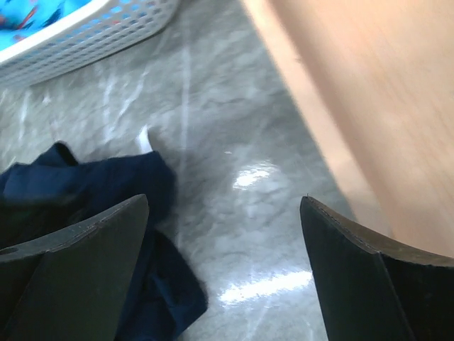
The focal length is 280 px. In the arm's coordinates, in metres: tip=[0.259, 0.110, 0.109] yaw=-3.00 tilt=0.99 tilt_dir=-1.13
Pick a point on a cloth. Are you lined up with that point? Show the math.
Cloth: pixel (166, 300)
Spot straight below the gripper: (274, 195)
Offset right in the image ≈ -0.088 m
Offset up in the image ≈ -0.091 m
Image right, in the arm's axes = (cos(yaw), sin(yaw)) = (cos(-3.00), sin(-3.00)) = (-0.990, -0.141)
Image up, in the arm's axes = (-sin(yaw), cos(yaw)) = (0.141, -0.990)
Move = offset right * image right + offset up * image up = -0.088 * (-0.990, -0.141) + (-0.091) * (0.141, -0.990) = (0.074, 0.102) m
Target = tip + move = (0.259, 0.110) + (0.074, 0.102) = (0.333, 0.212) m
Length of the move = sqrt(0.074^2 + 0.102^2) = 0.126 m
Lined up (within 0.02 m)? 0.126 >= 0.02, so no
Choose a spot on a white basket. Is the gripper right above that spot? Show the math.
White basket: pixel (106, 26)
Spot straight below the gripper: (274, 195)
Offset right in the image ≈ -0.135 m
Offset up in the image ≈ 0.151 m
Image right, in the arm's axes = (cos(yaw), sin(yaw)) = (cos(-3.00), sin(-3.00)) = (-0.990, -0.141)
Image up, in the arm's axes = (-sin(yaw), cos(yaw)) = (0.141, -0.990)
Move = offset right * image right + offset up * image up = -0.135 * (-0.990, -0.141) + 0.151 * (0.141, -0.990) = (0.155, -0.130) m
Target = tip + move = (0.259, 0.110) + (0.155, -0.130) = (0.414, -0.020) m
Length of the move = sqrt(0.155^2 + (-0.130)^2) = 0.202 m
Lined up (within 0.02 m)? 0.202 >= 0.02, so no
